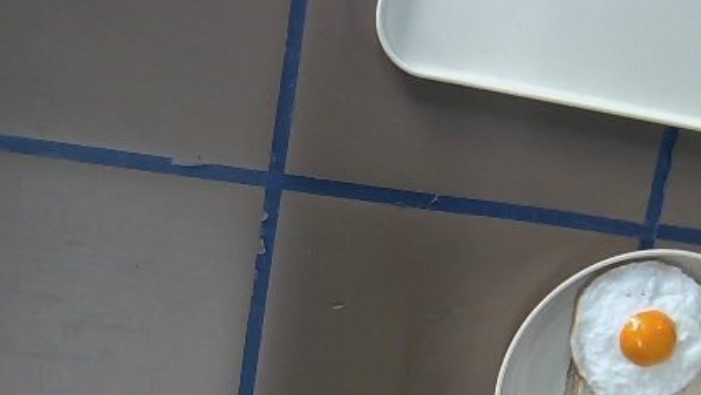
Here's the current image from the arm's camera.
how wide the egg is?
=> 0.091m.
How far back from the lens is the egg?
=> 0.465m.
